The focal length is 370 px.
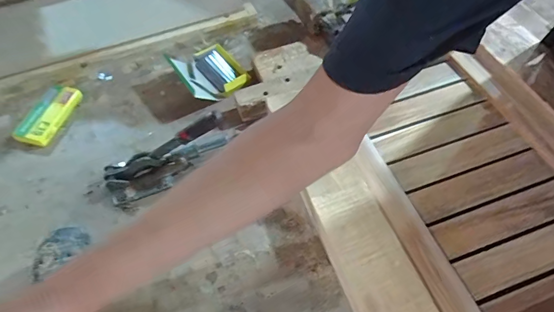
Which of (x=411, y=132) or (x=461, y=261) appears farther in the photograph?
(x=411, y=132)

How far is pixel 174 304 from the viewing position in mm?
470

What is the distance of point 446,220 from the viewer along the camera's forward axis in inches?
19.05

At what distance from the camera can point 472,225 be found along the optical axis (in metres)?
0.477

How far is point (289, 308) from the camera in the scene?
46.0 centimetres

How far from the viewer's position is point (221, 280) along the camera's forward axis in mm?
486

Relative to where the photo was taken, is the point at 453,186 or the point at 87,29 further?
the point at 87,29

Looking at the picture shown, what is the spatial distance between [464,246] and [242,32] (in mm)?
567

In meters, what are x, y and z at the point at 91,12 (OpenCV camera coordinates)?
(-0.418, -0.322, 0.835)

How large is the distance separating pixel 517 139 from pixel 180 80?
1.859 feet

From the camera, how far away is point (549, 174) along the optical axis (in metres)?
0.511

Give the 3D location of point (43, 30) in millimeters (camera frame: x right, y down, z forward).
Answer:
(-511, -274, 813)

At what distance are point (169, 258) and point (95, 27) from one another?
30.04 inches

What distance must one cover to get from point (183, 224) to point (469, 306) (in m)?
0.329

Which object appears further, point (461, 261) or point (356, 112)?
point (461, 261)

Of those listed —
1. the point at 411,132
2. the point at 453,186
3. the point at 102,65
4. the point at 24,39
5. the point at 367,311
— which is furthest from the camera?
the point at 24,39

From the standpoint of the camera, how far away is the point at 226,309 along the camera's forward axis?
0.463 m

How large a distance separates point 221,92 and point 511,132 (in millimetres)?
464

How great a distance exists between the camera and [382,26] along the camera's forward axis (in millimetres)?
255

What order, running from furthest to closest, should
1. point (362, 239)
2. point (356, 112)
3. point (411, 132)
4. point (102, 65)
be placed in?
point (102, 65) > point (411, 132) > point (362, 239) > point (356, 112)

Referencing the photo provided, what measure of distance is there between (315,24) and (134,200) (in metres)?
0.429

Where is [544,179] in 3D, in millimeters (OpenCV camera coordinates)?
(368, 33, 509)

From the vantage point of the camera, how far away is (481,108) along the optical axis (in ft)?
1.915
